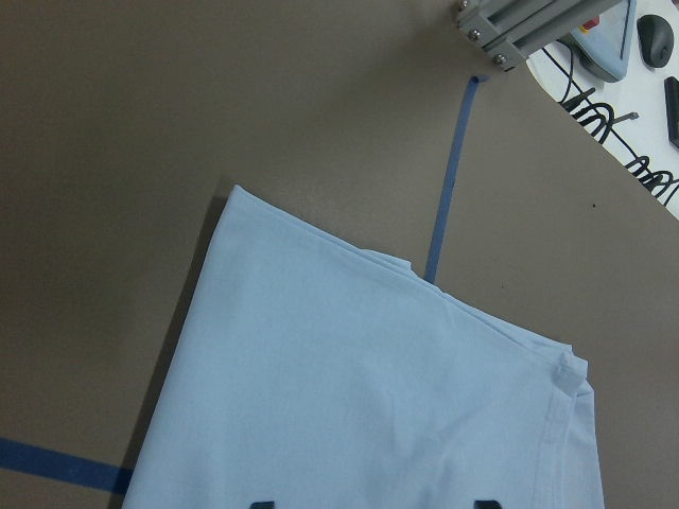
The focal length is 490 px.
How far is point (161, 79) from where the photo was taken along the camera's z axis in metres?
0.25

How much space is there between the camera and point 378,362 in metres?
0.30

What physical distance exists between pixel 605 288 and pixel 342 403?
0.32 metres

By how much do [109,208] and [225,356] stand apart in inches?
3.51

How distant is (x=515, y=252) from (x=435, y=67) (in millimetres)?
159

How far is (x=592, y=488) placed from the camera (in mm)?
382

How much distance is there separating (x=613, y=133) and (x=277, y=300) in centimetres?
62.0

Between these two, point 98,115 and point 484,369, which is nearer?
point 98,115

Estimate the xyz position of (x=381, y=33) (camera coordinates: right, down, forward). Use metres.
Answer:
(0.030, -0.161, 0.355)

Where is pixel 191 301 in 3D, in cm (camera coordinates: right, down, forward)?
(-7.2, 2.2, 24.1)

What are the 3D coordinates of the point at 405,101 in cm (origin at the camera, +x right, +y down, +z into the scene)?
(4.8, -11.3, 35.7)

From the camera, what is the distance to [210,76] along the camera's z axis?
270 millimetres

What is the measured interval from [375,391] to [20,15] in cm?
26.1

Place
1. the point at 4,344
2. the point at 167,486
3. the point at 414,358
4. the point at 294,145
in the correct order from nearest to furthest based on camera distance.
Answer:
the point at 4,344, the point at 167,486, the point at 294,145, the point at 414,358

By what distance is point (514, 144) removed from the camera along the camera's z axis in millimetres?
423

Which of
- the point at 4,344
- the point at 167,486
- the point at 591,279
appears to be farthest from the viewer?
the point at 591,279

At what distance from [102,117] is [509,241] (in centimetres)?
30.1

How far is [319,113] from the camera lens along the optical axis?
30.9 centimetres

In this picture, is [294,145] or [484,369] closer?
[294,145]

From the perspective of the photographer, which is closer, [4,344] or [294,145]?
[4,344]

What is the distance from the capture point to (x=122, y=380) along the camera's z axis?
21.8 cm

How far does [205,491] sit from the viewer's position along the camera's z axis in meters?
0.23

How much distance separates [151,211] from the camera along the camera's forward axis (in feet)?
0.78
